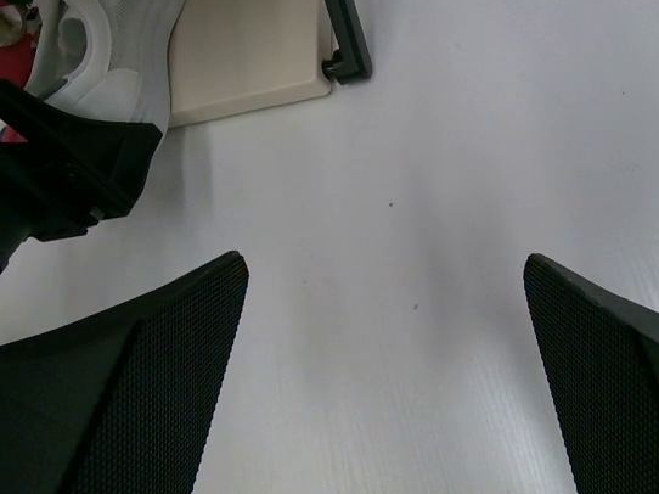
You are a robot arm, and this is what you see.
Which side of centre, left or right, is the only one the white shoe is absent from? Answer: right
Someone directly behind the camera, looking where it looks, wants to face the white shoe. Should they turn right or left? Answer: left
